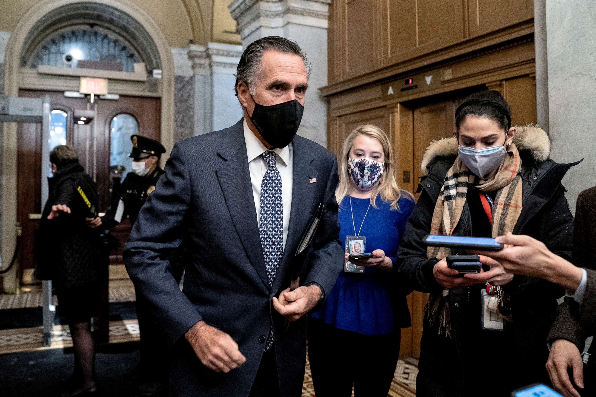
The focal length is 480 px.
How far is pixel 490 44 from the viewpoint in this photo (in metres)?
3.15

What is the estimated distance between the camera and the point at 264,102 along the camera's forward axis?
151 centimetres

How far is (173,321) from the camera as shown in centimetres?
131

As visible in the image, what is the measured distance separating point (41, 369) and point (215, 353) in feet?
11.4

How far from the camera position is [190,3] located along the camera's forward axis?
26.1ft

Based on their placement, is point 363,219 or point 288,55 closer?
point 288,55

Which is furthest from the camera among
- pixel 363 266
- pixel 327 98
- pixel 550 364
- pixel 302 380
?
pixel 327 98

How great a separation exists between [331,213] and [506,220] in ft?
2.11

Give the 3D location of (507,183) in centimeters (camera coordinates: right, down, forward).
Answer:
(79, -6, 180)

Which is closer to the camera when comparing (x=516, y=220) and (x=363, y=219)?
(x=516, y=220)

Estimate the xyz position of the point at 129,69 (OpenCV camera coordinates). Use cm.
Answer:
(-295, -227, 840)

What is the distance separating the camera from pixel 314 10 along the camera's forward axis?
4867mm

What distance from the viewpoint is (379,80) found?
4.19m

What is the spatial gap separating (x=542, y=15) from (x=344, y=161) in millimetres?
1321

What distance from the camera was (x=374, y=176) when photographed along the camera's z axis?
7.63 ft

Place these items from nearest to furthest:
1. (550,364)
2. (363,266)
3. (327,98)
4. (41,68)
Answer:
(550,364)
(363,266)
(327,98)
(41,68)

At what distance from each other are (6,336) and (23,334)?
15 centimetres

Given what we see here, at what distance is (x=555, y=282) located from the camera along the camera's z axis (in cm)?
124

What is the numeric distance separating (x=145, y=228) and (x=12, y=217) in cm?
696

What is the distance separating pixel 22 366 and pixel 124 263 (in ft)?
11.6

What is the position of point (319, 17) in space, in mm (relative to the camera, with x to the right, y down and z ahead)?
(226, -1866, 4930)

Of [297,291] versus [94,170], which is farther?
[94,170]

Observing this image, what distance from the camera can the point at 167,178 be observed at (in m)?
1.44
